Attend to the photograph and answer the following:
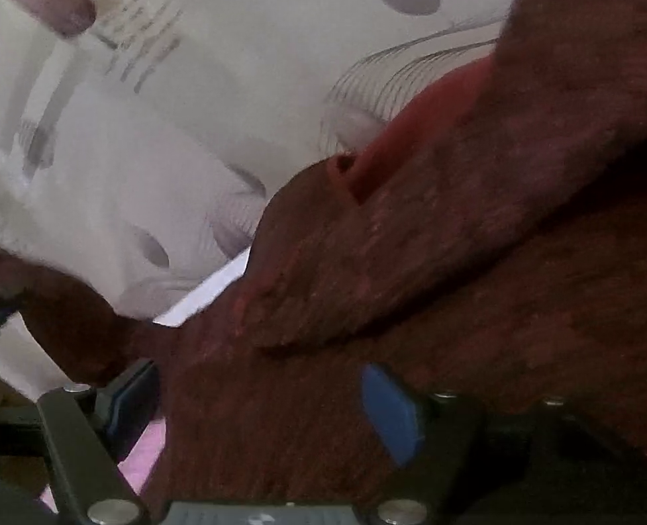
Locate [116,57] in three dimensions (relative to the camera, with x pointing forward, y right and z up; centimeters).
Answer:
(40.7, -19.2, 19.6)

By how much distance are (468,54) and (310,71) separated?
14.7cm

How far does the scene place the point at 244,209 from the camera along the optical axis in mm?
575

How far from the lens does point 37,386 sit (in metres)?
0.980

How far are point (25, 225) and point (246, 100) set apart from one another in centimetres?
44.0

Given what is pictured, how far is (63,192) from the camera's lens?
24.92 inches

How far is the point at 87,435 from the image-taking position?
7.2 cm

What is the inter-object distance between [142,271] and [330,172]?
18.08 inches

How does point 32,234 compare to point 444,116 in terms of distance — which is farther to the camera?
point 32,234

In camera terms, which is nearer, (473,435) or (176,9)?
(473,435)

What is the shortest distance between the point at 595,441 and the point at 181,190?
22.34 inches

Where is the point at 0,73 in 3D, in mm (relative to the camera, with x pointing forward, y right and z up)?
(515, -423, 253)

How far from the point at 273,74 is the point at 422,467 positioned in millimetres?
434

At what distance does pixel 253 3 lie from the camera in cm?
39.9

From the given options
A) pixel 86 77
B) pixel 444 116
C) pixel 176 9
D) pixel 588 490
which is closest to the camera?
pixel 588 490

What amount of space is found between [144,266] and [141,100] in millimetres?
319

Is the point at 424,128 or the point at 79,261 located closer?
the point at 424,128

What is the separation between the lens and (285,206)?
388mm

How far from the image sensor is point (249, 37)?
0.423m

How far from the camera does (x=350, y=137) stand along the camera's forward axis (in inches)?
18.61

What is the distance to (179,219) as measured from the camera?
61.8 centimetres

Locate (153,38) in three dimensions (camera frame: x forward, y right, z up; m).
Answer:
(0.418, -0.159, 0.217)

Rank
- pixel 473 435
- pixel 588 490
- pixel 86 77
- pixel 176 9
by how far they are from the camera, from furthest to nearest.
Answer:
1. pixel 86 77
2. pixel 176 9
3. pixel 473 435
4. pixel 588 490
